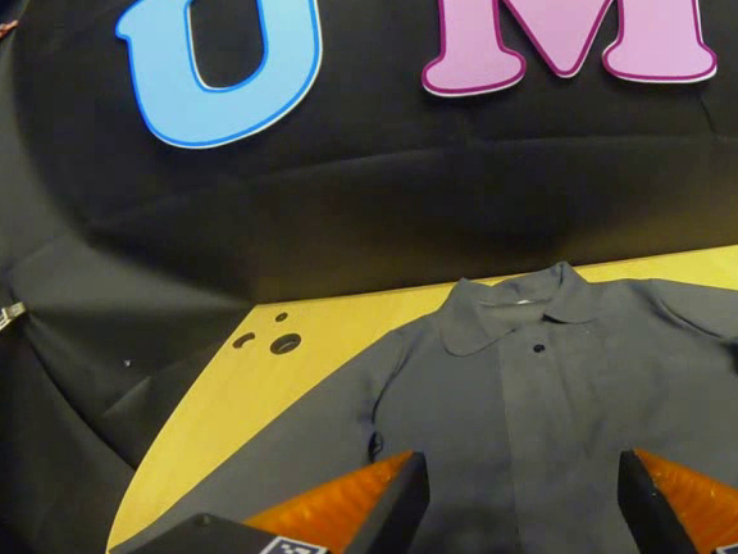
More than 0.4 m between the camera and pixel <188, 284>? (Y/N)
Y
